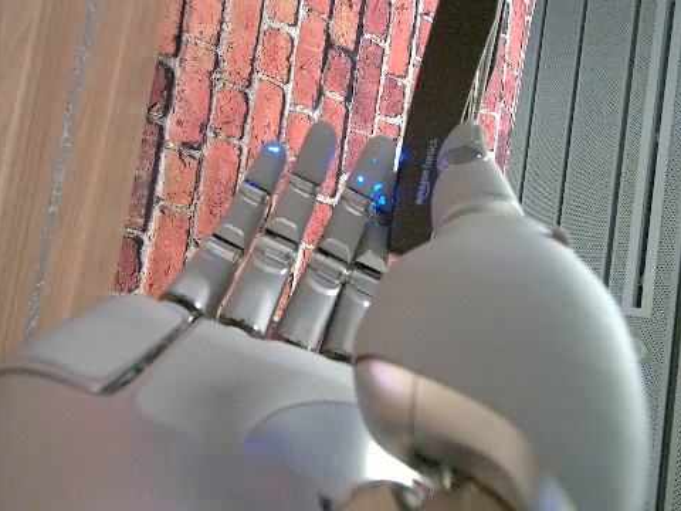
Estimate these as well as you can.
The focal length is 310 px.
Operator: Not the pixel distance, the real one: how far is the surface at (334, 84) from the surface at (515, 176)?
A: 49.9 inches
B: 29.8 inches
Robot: A
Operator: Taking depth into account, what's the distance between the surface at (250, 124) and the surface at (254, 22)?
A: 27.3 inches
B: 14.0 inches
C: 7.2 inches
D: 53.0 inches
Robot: C
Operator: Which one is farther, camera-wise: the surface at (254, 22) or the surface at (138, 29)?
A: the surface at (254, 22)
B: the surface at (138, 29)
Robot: A
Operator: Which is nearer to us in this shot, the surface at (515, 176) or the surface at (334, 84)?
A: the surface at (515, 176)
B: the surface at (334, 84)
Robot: B
